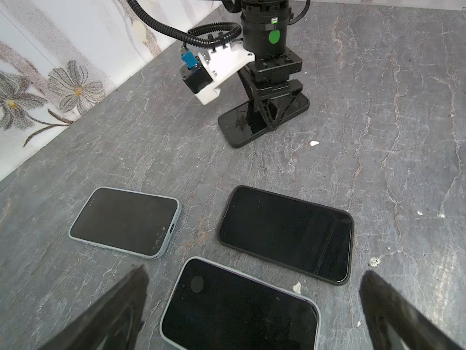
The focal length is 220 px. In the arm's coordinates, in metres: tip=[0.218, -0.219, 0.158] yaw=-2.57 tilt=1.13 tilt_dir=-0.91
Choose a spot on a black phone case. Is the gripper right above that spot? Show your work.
Black phone case: at (238, 187)
Where the gripper would land: (279, 308)
Error right in the picture ≈ -0.044 m
Error up in the picture ≈ 0.126 m
Picture right, in the arm's axes = (cos(yaw), sin(yaw)) = (cos(-2.57), sin(-2.57)) = (-0.841, -0.541)
Picture up, in the arm's axes = (-sin(yaw), cos(yaw)) = (0.541, -0.841)
Move = error right × picture right + error up × picture up = -0.044 × (-0.841, -0.541) + 0.126 × (0.541, -0.841) = (0.105, -0.082) m
Goal = tip + move = (0.218, -0.219) + (0.105, -0.082) = (0.323, -0.301) m
Length of the move = √(0.105² + (-0.082)²) = 0.133 m
Lined up (within 0.02 m)? 0.133 ≥ 0.02, so no
